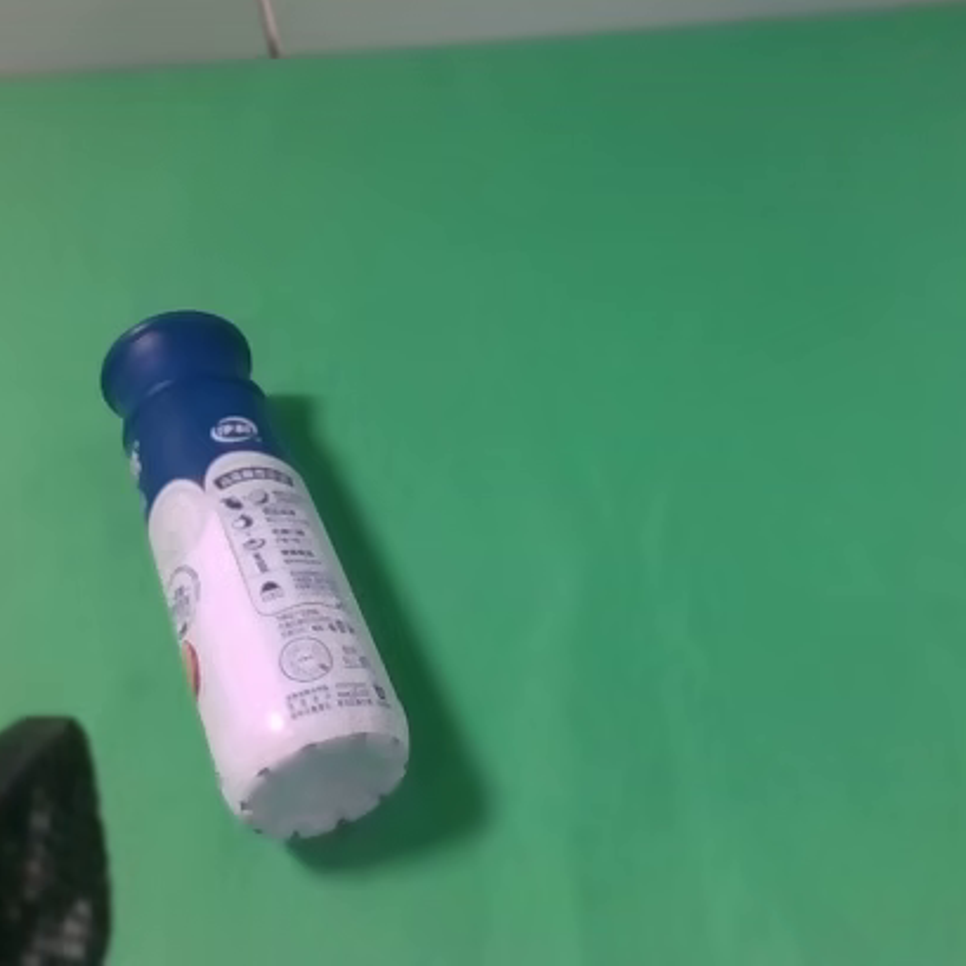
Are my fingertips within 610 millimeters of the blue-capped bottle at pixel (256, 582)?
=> Yes
